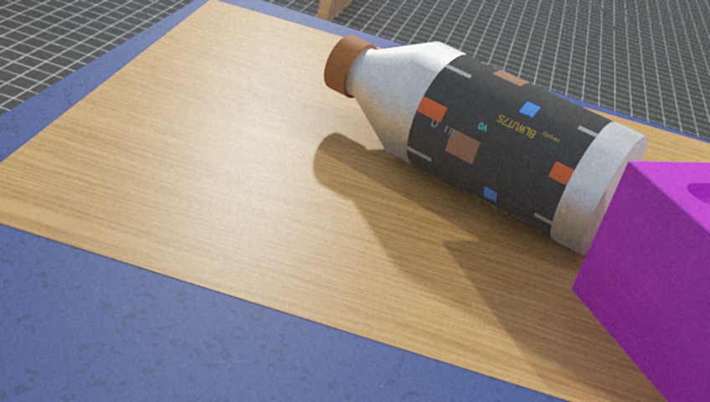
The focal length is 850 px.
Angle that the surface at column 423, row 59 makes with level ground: 29°
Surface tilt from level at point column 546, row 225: 58°
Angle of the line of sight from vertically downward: 60°
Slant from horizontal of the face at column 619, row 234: 90°
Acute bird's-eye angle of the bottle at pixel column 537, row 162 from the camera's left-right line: 35°
